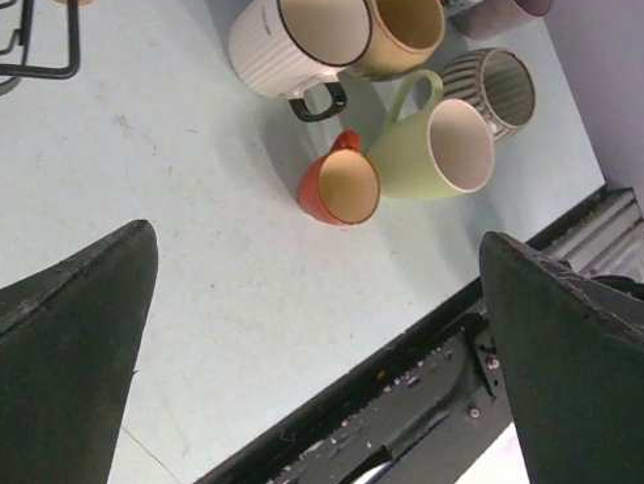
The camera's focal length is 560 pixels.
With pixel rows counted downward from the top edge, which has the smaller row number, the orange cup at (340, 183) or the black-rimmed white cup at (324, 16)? The black-rimmed white cup.
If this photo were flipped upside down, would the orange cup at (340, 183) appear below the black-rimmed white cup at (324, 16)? No.
